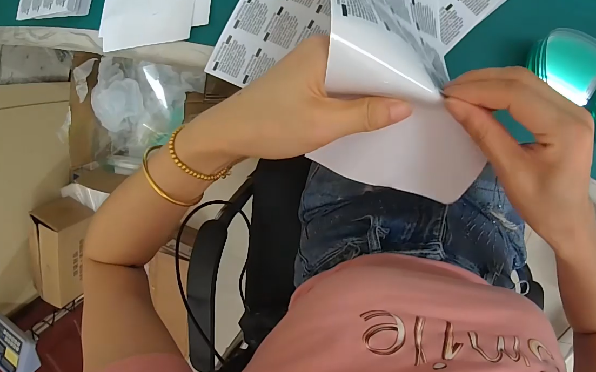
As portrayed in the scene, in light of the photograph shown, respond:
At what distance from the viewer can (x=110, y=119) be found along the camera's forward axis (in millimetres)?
752

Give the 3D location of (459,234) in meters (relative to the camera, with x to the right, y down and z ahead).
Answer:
(0.187, 0.057, 0.355)

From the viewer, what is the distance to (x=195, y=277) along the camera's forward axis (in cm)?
47.1

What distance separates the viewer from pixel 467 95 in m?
0.162

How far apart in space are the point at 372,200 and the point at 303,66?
0.295 meters

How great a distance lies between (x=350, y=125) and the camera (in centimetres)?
18.2

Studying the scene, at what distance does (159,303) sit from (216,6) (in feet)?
3.571

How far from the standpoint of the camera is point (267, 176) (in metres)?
0.589

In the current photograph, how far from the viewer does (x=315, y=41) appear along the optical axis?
0.549 feet

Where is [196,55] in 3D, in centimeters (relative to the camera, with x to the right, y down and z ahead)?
(-10.7, -13.5, 31.6)

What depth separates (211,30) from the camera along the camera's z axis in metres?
0.297

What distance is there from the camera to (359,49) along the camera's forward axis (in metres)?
0.165

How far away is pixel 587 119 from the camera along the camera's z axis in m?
0.123

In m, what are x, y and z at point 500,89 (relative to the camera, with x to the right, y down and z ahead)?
(0.106, -0.051, 0.146)

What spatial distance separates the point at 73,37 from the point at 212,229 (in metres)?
0.344

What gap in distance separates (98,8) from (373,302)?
1.396 feet
